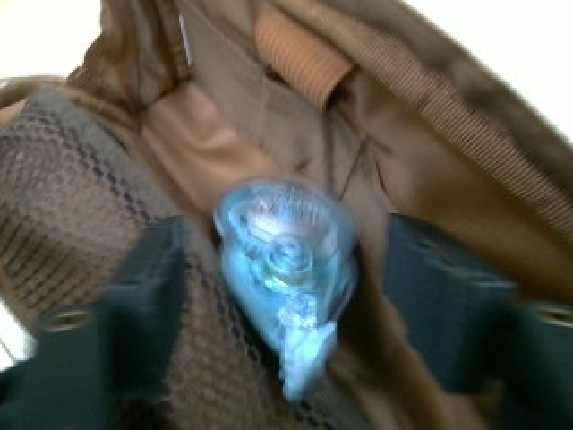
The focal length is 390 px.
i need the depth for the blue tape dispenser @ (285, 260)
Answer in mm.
It's about 115 millimeters away.
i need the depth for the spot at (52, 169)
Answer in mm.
It's about 111 millimeters away.
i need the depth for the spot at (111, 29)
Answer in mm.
It's about 130 millimeters away.
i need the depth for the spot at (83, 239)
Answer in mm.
It's about 108 millimeters away.
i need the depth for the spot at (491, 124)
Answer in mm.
It's about 70 millimeters away.
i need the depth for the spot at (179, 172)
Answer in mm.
It's about 169 millimeters away.
